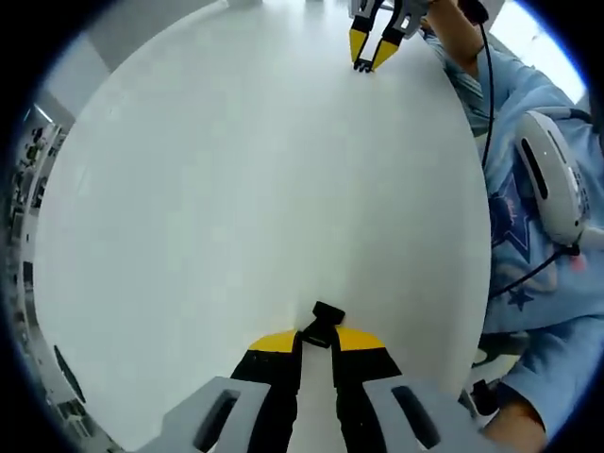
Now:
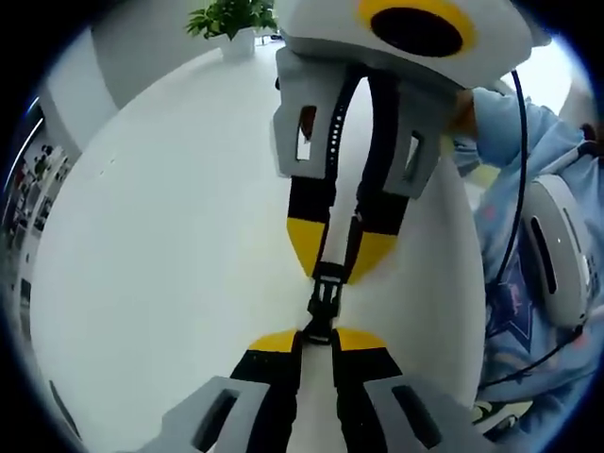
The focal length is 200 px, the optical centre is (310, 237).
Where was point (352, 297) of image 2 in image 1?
[372, 159]
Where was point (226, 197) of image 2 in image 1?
[257, 92]
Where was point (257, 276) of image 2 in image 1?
[289, 140]
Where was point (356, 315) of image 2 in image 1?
[377, 173]
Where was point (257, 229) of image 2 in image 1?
[288, 110]
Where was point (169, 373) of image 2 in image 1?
[188, 245]
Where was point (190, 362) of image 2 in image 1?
[215, 225]
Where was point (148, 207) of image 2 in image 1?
[175, 110]
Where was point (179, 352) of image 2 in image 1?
[204, 217]
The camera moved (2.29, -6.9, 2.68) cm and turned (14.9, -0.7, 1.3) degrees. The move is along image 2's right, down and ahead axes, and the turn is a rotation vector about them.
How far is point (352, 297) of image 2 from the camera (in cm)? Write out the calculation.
Match in image 1: (372, 159)
Lens distortion: too large to triangulate
Depth ≈ 13.8 cm
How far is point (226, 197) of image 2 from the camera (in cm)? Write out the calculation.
Match in image 1: (257, 92)
Lens distortion: too large to triangulate
Depth ≈ 17.6 cm
